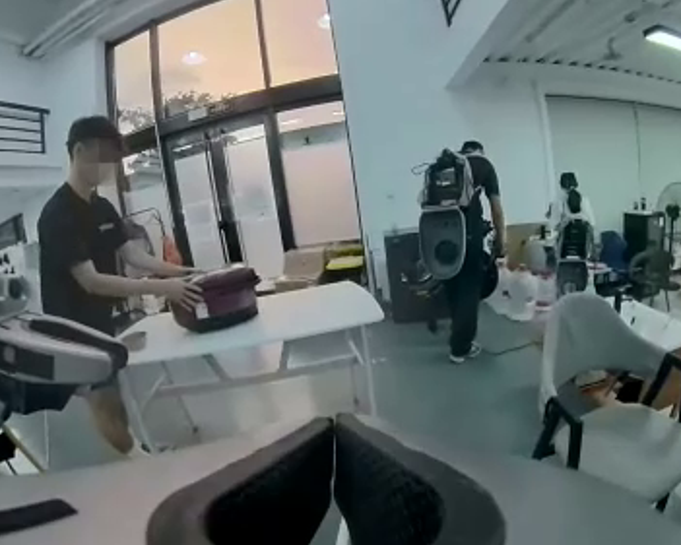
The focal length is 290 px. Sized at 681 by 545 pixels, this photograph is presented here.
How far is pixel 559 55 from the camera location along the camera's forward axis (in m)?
2.33

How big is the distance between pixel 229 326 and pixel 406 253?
6.116 ft

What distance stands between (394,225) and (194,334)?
258.8 cm

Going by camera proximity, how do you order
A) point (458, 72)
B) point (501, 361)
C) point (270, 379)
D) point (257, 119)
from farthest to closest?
1. point (257, 119)
2. point (458, 72)
3. point (501, 361)
4. point (270, 379)

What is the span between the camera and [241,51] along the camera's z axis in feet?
10.67

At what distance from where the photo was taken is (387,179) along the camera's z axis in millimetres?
3172

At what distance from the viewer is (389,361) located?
6.868 ft

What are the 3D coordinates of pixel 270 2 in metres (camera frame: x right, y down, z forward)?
(-0.937, -3.625, 3.050)

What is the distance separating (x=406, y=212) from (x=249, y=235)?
2.07 meters

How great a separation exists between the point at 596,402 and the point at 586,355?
99.7 cm

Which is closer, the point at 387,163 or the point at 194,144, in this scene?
the point at 387,163

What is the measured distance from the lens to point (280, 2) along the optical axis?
9.983ft

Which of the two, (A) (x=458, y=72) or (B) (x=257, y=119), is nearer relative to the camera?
(A) (x=458, y=72)

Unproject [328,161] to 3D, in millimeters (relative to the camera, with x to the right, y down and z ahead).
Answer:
(-145, -1383, 3522)

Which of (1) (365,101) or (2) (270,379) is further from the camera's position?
(1) (365,101)

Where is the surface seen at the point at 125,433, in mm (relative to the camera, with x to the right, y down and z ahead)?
(-986, 739, 1065)

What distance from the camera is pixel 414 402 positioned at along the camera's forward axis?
1592 millimetres

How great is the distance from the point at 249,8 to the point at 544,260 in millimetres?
4849

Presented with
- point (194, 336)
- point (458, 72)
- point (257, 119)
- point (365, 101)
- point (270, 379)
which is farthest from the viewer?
point (257, 119)

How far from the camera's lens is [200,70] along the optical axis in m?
3.36

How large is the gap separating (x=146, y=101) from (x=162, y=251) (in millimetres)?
2285

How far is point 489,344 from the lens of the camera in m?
2.08

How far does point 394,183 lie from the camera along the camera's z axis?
10.382ft
